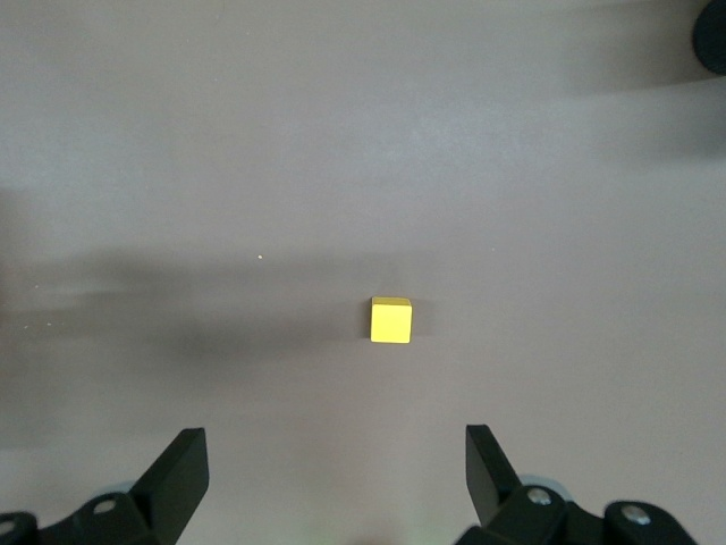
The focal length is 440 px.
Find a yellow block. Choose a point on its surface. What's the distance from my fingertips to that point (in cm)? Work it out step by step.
Where the fingertips would meet: pixel (336, 434), depth: about 16.4 cm
Yellow block: pixel (391, 319), depth: about 54.8 cm
Forward = object depth - fingertip depth = 54.8 - 16.4 = 38.4 cm
Right of the fingertips: about 4.3 cm
Down from the fingertips: about -0.3 cm
Total distance = sqrt(forward^2 + right^2 + down^2) = sqrt(38.4^2 + 4.3^2 + (-0.3)^2) = 38.6 cm
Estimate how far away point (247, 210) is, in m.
0.572
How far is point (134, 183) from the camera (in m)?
0.567
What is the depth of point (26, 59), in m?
0.540
